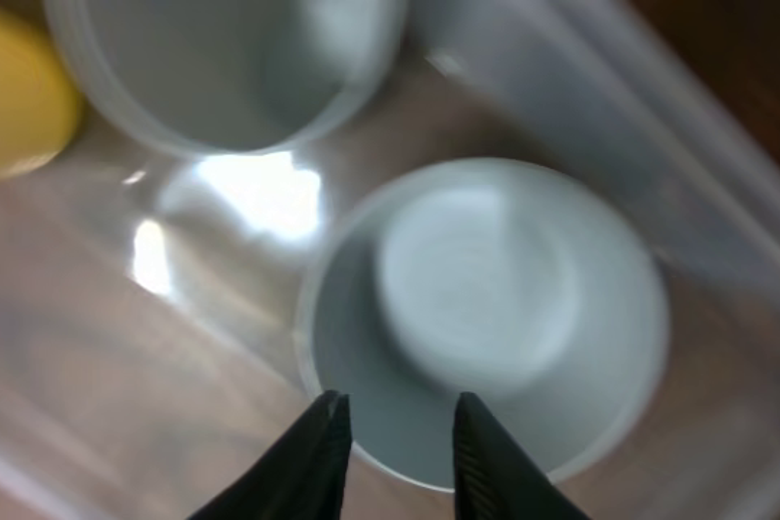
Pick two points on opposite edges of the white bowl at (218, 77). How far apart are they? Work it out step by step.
Real size ~ 12.8 cm
Edge pixels: (77, 77), (383, 77)
Size in the image = 383 - 77 = 306 px
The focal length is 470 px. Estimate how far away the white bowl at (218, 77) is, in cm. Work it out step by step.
Distance from the camera = focal length * real size / size in the image = 470 * 12.8 / 306 = 19.7 cm
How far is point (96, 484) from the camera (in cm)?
24.2
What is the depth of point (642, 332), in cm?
18.0
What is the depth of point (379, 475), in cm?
23.7
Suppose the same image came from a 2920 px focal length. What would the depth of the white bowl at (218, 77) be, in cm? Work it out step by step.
Distance from the camera = focal length * real size / size in the image = 2920 * 12.8 / 306 = 122.1 cm
